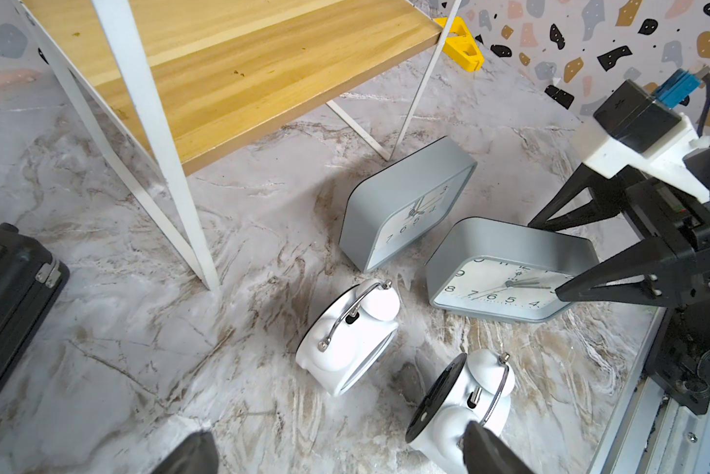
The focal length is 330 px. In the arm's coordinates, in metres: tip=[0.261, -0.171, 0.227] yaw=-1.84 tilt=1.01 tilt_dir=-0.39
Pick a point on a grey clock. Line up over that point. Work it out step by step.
Grey clock: pixel (403, 198)
Going straight down, the gripper lands at: (293, 457)
Error right in the picture ≈ 0.076 m
Error up in the picture ≈ 0.186 m
Picture right, in the arm's axes = (cos(yaw), sin(yaw)) = (cos(-1.84), sin(-1.84)) = (-0.266, -0.964)
Picture up, in the arm's axes = (-sin(yaw), cos(yaw)) = (0.964, -0.266)
Move = error right × picture right + error up × picture up = 0.076 × (-0.266, -0.964) + 0.186 × (0.964, -0.266) = (0.159, -0.123) m
Goal = tip + move = (0.261, -0.171) + (0.159, -0.123) = (0.420, -0.294) m
Distance to move = √(0.159² + (-0.123)²) = 0.201 m
Already lined up (within 0.02 m)? 0.201 ≥ 0.02, so no
